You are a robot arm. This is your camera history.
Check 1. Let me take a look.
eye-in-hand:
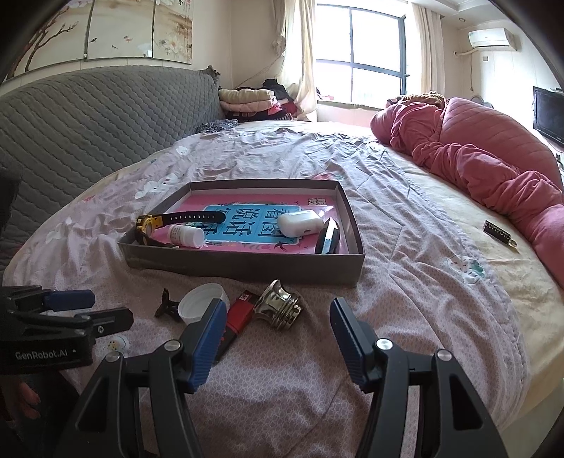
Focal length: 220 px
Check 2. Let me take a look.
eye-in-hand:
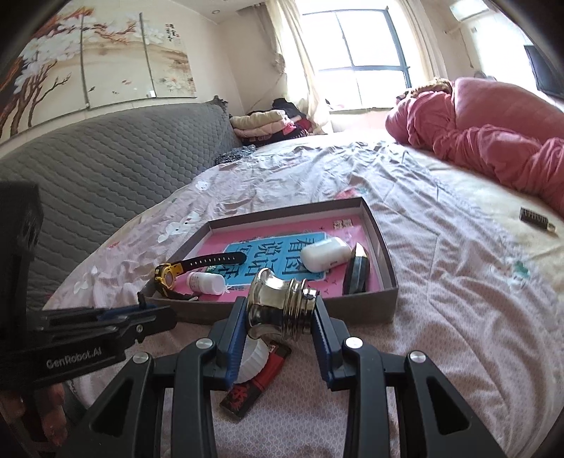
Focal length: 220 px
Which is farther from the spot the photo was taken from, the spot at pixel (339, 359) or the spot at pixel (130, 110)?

the spot at pixel (130, 110)

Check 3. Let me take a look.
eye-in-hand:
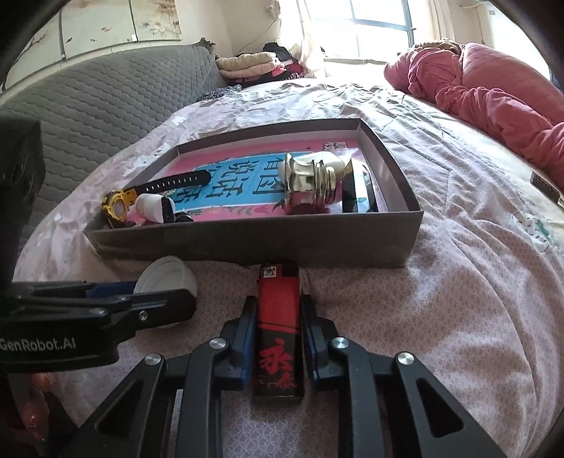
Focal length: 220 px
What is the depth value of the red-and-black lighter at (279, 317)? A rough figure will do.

103 millimetres

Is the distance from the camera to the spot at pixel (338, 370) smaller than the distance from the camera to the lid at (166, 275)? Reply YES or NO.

YES

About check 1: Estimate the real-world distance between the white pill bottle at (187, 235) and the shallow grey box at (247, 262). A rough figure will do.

98 millimetres

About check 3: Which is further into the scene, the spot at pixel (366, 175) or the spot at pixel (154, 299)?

the spot at pixel (366, 175)

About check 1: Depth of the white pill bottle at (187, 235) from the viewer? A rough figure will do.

252 millimetres

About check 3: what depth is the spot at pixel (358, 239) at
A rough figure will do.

112 millimetres

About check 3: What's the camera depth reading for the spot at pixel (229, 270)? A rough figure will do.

138 millimetres

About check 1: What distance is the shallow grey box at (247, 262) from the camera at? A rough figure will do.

210 millimetres

